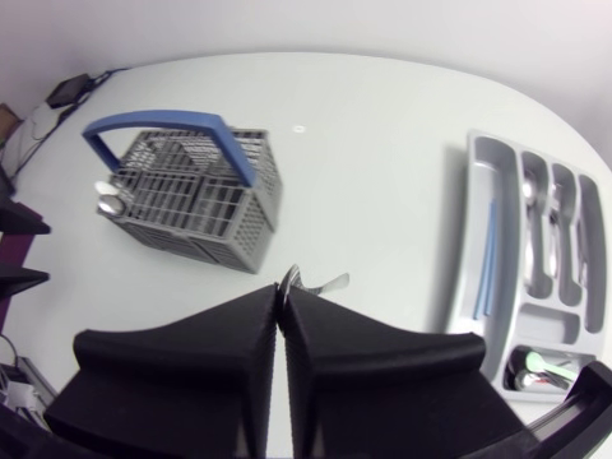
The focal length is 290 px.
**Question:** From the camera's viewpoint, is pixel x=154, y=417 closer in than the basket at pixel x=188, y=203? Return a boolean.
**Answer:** true

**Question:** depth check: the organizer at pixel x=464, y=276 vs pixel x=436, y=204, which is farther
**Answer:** pixel x=436, y=204

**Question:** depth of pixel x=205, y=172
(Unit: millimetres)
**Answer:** ~315 millimetres

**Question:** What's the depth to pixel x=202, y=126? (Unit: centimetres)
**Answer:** ~22.4 centimetres

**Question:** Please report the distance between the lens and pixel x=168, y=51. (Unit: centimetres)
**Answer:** ~67.6 centimetres

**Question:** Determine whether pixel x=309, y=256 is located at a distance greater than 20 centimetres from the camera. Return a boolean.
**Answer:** true

